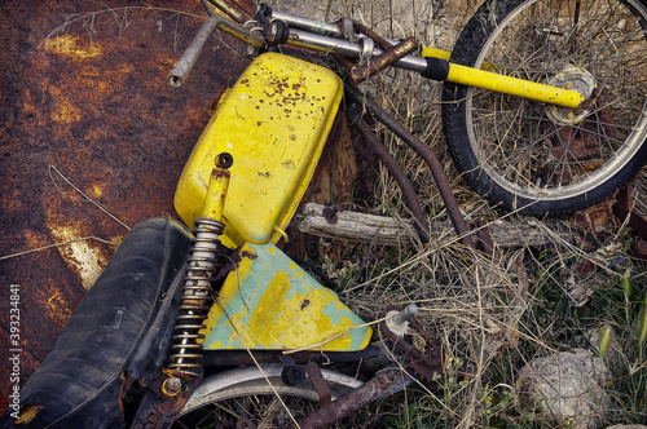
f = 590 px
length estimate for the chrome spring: 0.24 m
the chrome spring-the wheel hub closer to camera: The chrome spring
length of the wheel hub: 0.14 m
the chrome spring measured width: 0.04 m
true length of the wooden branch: 0.63 m
